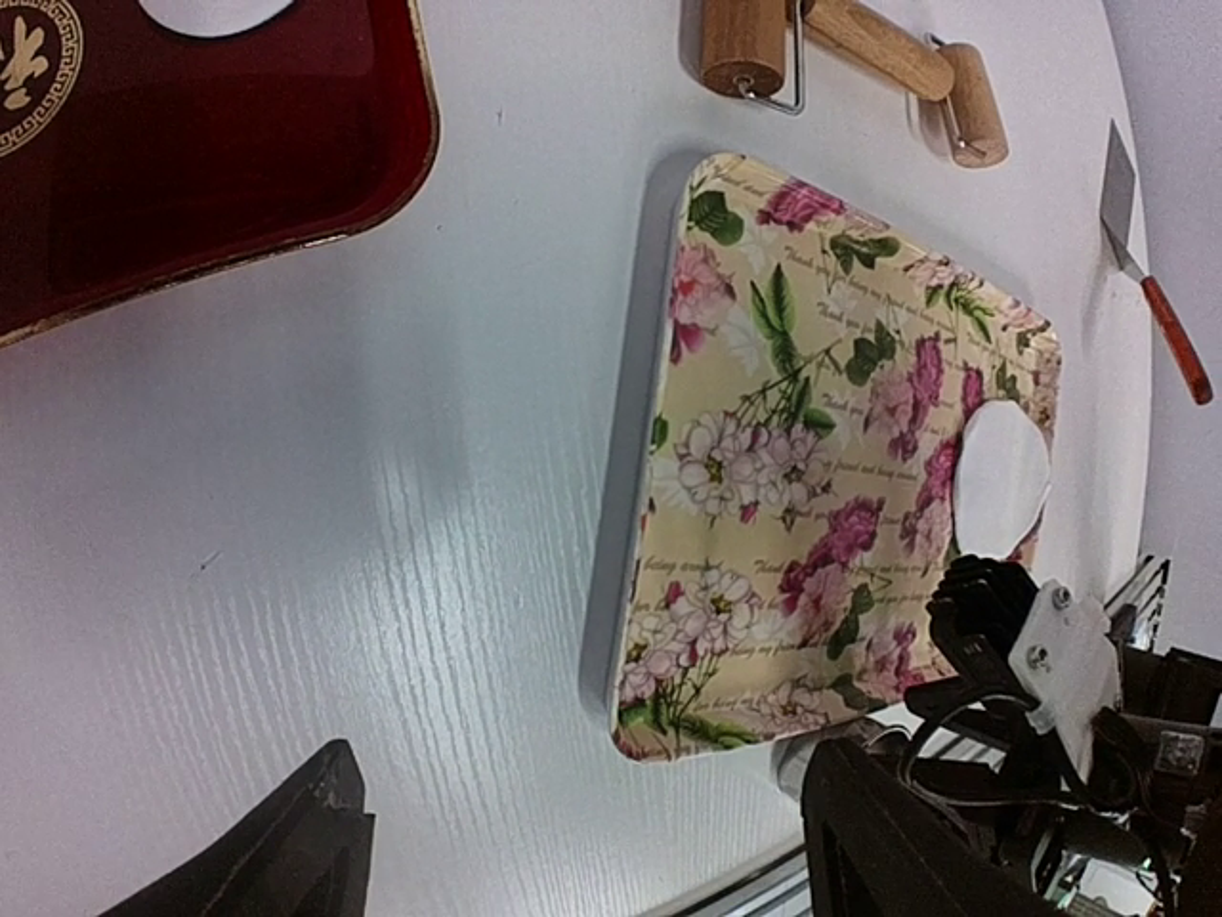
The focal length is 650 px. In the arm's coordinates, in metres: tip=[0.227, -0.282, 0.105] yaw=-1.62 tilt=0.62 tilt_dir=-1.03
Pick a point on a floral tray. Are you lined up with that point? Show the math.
Floral tray: at (833, 352)
Spot straight below the gripper: (418, 591)
Gap right in the image ≈ 0.163 m
Gap up in the image ≈ 0.072 m
Image right, in the arm's axes = (cos(yaw), sin(yaw)) = (cos(-1.62), sin(-1.62)) = (-0.049, -0.999)
Image up, in the arm's axes = (-sin(yaw), cos(yaw)) = (0.999, -0.049)
Move = gap right · image right + gap up · image up = 0.163 · (-0.049, -0.999) + 0.072 · (0.999, -0.049) = (0.064, -0.166) m
Target = tip + move = (0.227, -0.282) + (0.064, -0.166) = (0.291, -0.448) m
Distance to move = √(0.064² + (-0.166)²) = 0.178 m
Lined up (within 0.02 m)? 0.178 ≥ 0.02, so no
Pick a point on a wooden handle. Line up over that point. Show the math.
Wooden handle: at (875, 42)
Spot straight below the gripper: (418, 591)
Gap right in the image ≈ 0.175 m
Gap up in the image ≈ 0.204 m
Image right, in the arm's axes = (cos(yaw), sin(yaw)) = (cos(-1.62), sin(-1.62)) = (-0.049, -0.999)
Image up, in the arm's axes = (-sin(yaw), cos(yaw)) = (0.999, -0.049)
Move = gap right · image right + gap up · image up = 0.175 · (-0.049, -0.999) + 0.204 · (0.999, -0.049) = (0.195, -0.185) m
Target = tip + move = (0.227, -0.282) + (0.195, -0.185) = (0.422, -0.467) m
Distance to move = √(0.195² + (-0.185)²) = 0.269 m
Lined up already (within 0.02 m)? 0.269 ≥ 0.02, so no
